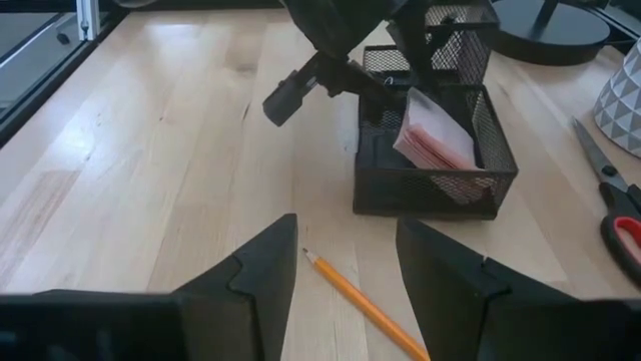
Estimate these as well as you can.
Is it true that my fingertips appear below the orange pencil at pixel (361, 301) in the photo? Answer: no
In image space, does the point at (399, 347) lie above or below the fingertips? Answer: below
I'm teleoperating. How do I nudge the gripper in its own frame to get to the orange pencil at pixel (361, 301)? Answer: right: 1.6 centimetres, then down: 8.7 centimetres, then forward: 6.8 centimetres
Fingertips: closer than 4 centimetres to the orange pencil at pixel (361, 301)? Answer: no
